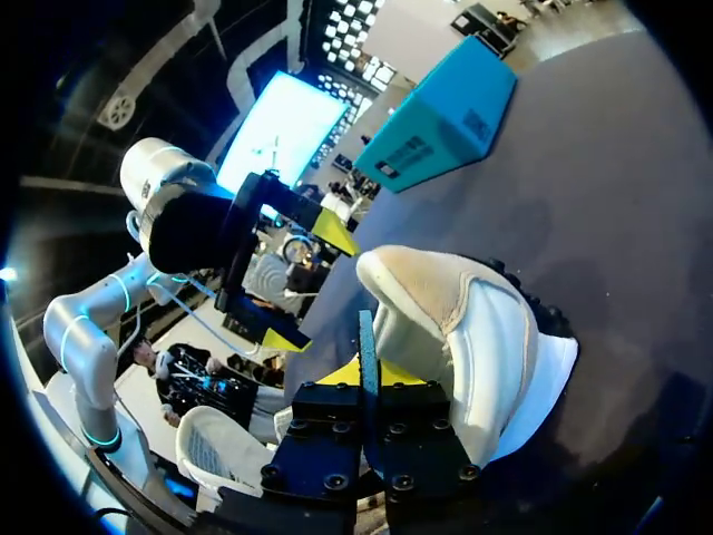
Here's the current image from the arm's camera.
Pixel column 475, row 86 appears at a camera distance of 0.27 m.
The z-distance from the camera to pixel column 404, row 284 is 0.09 m.
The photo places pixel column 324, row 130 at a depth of 1.39 m.
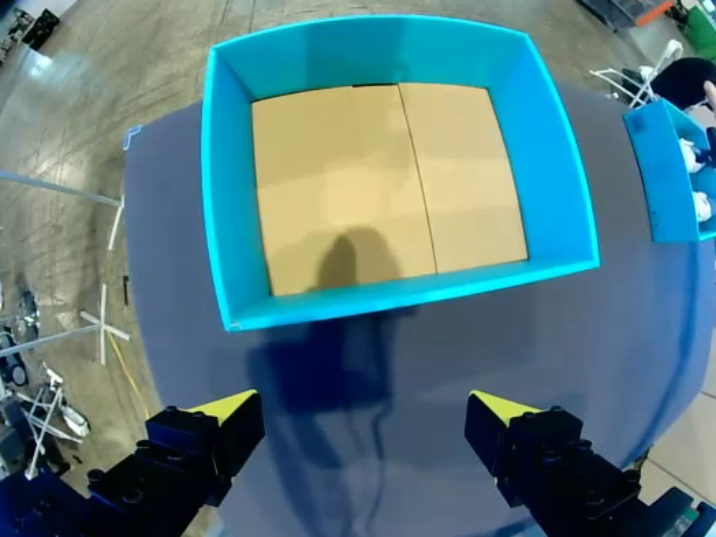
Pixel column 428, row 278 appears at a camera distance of 0.32 m.
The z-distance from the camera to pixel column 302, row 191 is 0.35 m.
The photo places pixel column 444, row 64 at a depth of 0.31 m.
